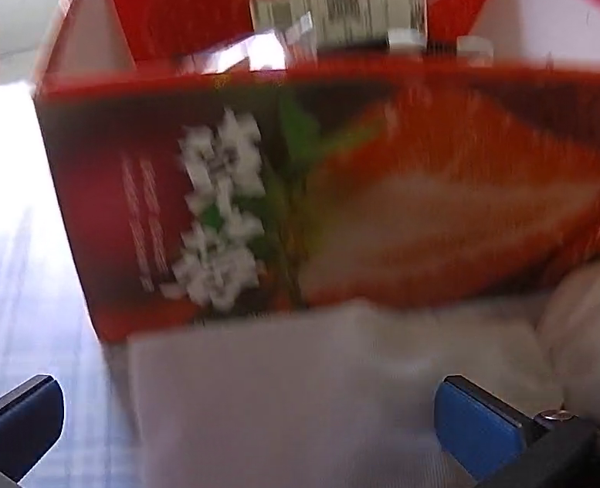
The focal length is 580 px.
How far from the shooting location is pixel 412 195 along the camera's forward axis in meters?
0.223

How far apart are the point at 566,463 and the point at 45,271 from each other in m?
0.270

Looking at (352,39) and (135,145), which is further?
(352,39)

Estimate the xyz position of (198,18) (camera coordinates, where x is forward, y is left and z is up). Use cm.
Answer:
(37.3, 6.7, 15.5)

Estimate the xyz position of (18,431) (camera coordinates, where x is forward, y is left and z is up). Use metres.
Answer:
(0.109, 0.059, -0.040)

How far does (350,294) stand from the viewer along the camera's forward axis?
0.839 feet

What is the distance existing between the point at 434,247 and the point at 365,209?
1.65 inches

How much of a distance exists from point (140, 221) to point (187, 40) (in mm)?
221

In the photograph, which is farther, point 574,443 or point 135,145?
point 135,145

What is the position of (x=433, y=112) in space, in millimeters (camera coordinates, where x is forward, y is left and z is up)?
(199, -48, 46)

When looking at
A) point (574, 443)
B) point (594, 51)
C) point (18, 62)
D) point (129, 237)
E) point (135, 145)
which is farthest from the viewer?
point (18, 62)

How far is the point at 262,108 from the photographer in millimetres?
185

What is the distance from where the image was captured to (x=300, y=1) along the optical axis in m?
0.380

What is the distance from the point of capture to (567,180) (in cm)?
23.6

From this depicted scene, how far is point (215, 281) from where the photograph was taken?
9.19 inches

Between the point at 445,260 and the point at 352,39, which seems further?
the point at 352,39

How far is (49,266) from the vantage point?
0.943ft

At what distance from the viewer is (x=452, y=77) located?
7.51 inches

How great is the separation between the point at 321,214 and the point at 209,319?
2.79 inches

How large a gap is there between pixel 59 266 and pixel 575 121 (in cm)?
25.9

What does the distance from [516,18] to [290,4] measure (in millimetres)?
163

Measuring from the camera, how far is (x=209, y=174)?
198 mm

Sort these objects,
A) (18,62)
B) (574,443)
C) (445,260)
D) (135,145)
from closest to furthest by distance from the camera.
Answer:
(574,443) → (135,145) → (445,260) → (18,62)
